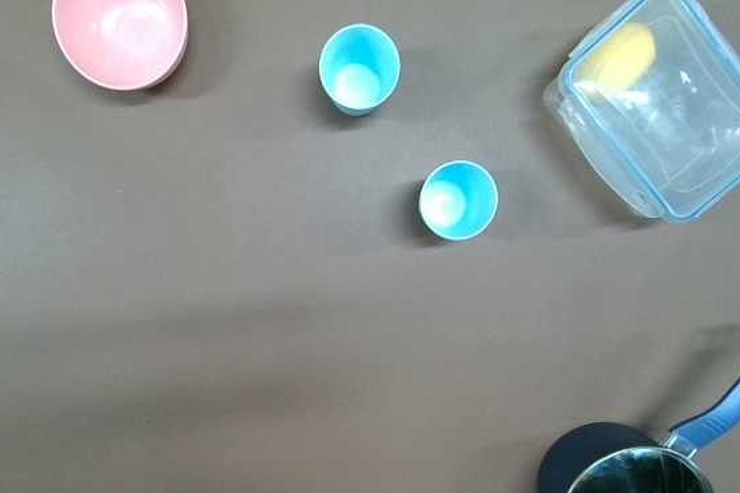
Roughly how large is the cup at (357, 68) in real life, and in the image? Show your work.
Physical size ≈ 8.6 cm
Endpoints: (330, 95), (389, 37)
Apparent size = √((389 − 330)² + (95 − 37)²) = 83 px
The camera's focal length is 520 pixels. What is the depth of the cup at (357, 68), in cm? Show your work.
Depth = focal length × physical size / apparent size = 520 × 8.6 / 83 = 53.9 cm
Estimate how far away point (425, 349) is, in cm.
61.9
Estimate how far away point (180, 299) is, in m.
0.614
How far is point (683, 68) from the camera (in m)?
0.515
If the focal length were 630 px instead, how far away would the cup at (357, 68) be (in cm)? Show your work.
Depth = focal length × physical size / apparent size = 630 × 8.6 / 83 = 65.3 cm
